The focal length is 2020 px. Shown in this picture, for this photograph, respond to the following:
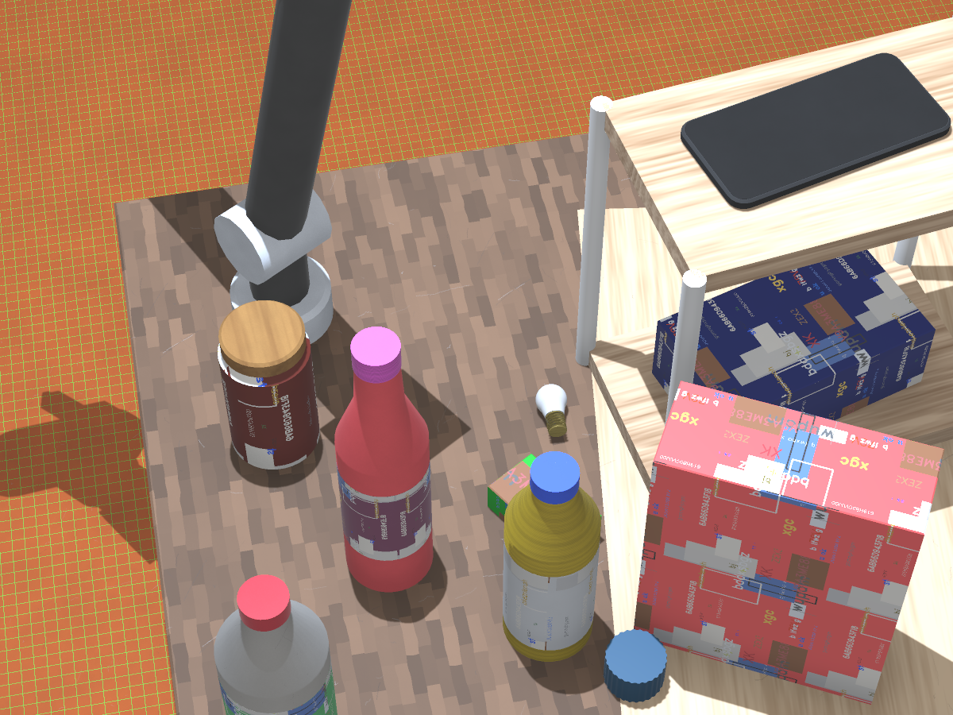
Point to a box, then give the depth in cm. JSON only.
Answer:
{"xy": [781, 539], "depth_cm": 120.5}

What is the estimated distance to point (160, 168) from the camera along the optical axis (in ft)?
8.35

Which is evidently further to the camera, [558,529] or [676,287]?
[676,287]

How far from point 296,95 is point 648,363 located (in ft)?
1.18

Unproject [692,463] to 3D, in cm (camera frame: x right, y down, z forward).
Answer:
(12.7, 6.2, 118.6)

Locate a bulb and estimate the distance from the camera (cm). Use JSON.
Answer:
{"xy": [553, 408], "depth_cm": 144.2}

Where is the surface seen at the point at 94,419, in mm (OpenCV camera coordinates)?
(-436, 70, 2303)

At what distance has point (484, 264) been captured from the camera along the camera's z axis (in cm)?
155.0

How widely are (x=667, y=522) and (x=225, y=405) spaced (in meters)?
0.39

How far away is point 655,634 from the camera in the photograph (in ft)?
4.38

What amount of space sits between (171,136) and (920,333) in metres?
1.39

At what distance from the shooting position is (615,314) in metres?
1.52

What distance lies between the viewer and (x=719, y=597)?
127.6 centimetres

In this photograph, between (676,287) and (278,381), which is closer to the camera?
(278,381)

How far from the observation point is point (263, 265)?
1411 mm

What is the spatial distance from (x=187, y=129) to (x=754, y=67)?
139.7 centimetres

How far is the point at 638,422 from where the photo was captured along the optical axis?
1.44 meters

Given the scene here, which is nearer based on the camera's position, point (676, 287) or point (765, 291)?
point (765, 291)

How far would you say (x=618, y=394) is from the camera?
145.1cm
